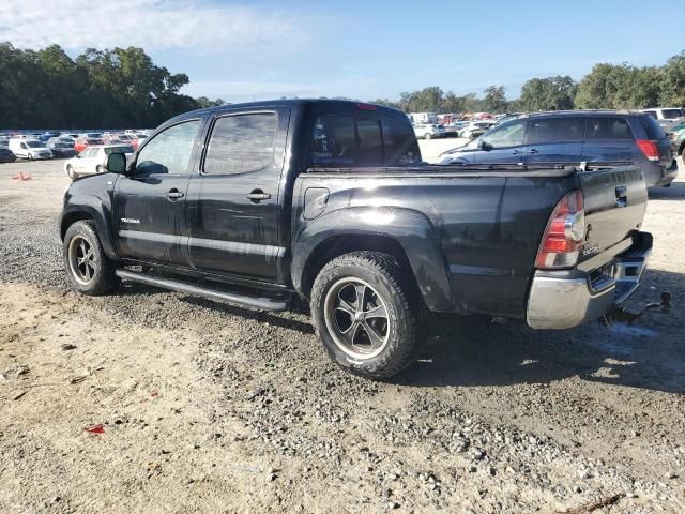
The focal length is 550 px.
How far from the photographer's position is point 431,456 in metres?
2.84

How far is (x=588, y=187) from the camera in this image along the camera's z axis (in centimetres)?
307

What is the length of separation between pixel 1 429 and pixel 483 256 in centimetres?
299

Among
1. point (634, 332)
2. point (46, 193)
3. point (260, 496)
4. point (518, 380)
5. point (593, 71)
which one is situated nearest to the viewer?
point (260, 496)

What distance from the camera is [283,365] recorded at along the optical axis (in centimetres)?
402

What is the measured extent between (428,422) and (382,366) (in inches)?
20.9

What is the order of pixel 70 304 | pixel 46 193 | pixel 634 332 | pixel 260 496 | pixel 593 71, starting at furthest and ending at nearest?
pixel 593 71
pixel 46 193
pixel 70 304
pixel 634 332
pixel 260 496

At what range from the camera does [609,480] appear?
2.60 meters

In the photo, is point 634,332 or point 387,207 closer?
point 387,207

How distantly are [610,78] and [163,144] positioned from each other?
3153 inches

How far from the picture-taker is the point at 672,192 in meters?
12.4

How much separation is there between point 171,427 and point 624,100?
7738 centimetres

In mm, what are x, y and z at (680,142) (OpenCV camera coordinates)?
(10117, -3415, 16438)

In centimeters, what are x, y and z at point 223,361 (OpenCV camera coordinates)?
(-89, 78, 411)

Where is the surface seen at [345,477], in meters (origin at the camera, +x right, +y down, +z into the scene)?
(0.01, 1.08, 2.69)

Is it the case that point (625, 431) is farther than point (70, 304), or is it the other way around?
point (70, 304)

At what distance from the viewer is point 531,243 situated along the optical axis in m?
3.04

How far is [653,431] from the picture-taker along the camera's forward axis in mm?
3033

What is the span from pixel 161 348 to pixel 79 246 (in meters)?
2.30

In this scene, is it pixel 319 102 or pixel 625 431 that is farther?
pixel 319 102

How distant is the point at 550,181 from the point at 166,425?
2.58 meters

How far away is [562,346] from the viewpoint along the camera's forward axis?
13.9 feet

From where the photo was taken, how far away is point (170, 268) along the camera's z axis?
5020 mm
